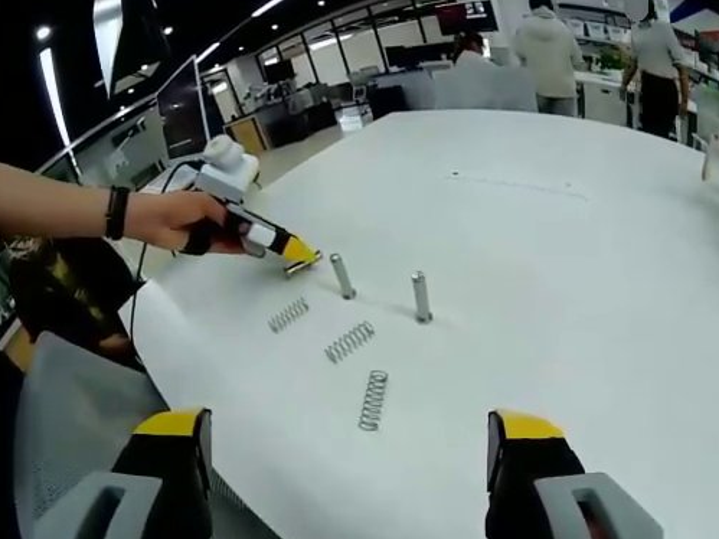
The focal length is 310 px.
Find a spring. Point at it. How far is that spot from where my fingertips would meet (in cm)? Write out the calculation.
Where the fingertips would meet: pixel (352, 423), depth ≈ 12.5 cm
Spring: pixel (346, 345), depth ≈ 30.5 cm
Forward = object depth − fingertip depth = 30.5 − 12.5 = 18.0 cm
Right of the fingertips ≈ -0.1 cm
Down from the fingertips ≈ 0.0 cm
Straight-line distance = √(forward² + right² + down²) = √(18.0² + (-0.1)² + 0.0²) = 18.0 cm
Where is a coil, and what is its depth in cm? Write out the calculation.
Position in the image: (297, 309)
Edges: (271, 327), (307, 302)
Size in pixels = √((307 − 271)² + (327 − 302)²) = 44 px
Physical size ≈ 5.3 cm
Depth = focal length × physical size / size in pixels = 310 × 5.3 / 44 = 37.3 cm
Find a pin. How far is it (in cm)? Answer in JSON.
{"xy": [349, 291], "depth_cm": 35.1}
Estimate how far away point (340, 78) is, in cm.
510.2
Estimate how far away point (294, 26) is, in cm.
446.0
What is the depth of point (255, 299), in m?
0.408
